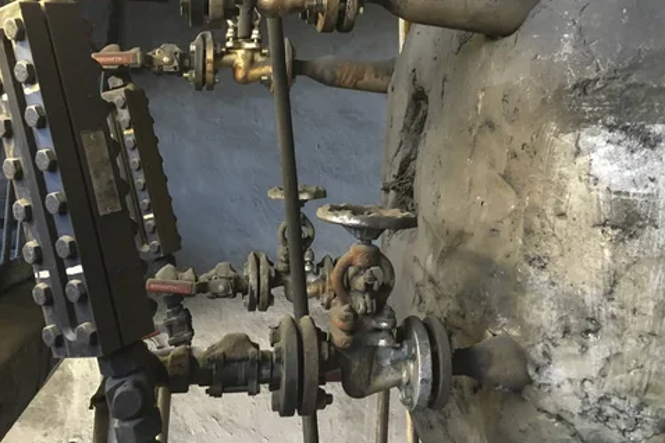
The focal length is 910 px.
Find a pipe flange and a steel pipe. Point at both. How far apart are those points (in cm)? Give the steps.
Pipe flange: pixel (309, 365), depth ≈ 102.7 cm
Steel pipe: pixel (454, 2), depth ≈ 104.6 cm
Difference in the image plane ≈ 44.5 cm
Depth difference = 104.6 - 102.7 = 1.9 cm
Distance = √(difference in the image plane² + depth difference²) = √(44.5² + 1.9²) = 44.5 cm
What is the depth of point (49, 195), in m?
0.987
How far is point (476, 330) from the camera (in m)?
1.091
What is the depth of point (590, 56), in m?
1.021
